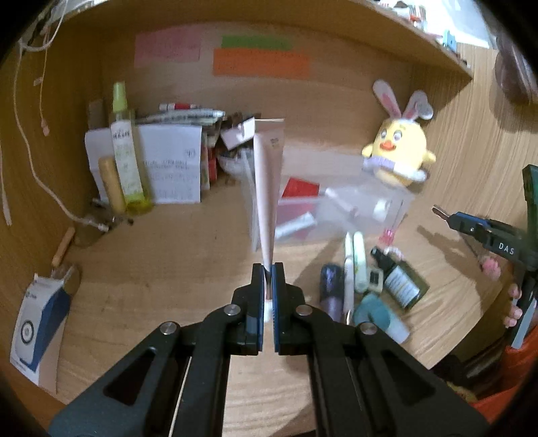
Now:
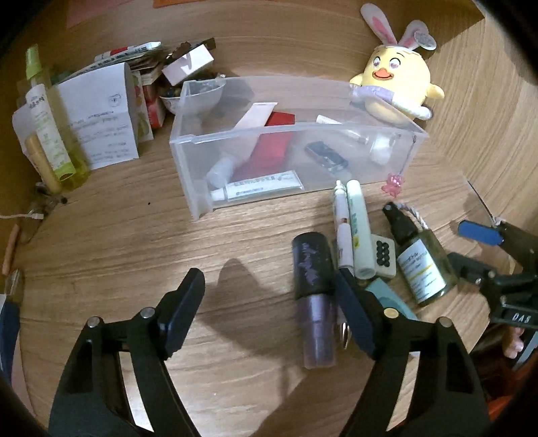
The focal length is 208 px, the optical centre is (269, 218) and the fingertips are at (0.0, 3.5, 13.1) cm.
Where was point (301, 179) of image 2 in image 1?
[323, 230]
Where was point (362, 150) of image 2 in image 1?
[366, 211]
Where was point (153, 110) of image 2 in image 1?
[212, 166]
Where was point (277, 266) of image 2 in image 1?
[306, 284]
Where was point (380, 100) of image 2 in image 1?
[384, 169]
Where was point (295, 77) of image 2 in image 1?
[322, 153]
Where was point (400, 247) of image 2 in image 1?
[386, 274]
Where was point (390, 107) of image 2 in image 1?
[391, 175]
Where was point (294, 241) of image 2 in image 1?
[319, 267]
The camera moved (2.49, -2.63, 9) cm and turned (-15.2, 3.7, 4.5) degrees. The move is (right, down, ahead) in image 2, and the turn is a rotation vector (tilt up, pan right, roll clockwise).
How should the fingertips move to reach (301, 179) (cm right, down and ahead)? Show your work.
Same point in image 1: (323, 230)
Lens distortion: small
Without the rotation = (323, 230) rotated by (15.2, -3.7, -4.5) degrees = (308, 171)
Parallax in y = 171 − 179 = -8 px, too small to triangulate
Depth by eye ≈ 18.1 cm
Right of the camera ≈ 2.9 cm
Down from the camera ≈ -3.5 cm
From the fingertips = (right, down, depth) − fingertips = (2.9, -3.5, 18.1) − (0.0, 3.5, 13.1) = (2.9, -7.0, 5.0) cm
Between the fingers? no
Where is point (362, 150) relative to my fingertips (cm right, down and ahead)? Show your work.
Same point in image 1: (366, 211)
Lens distortion: too large to triangulate
Depth by eye ≈ 16.9 cm
Right of the camera ≈ 8.5 cm
Down from the camera ≈ -6.3 cm
From the fingertips = (right, down, depth) − fingertips = (8.5, -6.3, 16.9) − (0.0, 3.5, 13.1) = (8.5, -9.8, 3.8) cm
Between the fingers? no
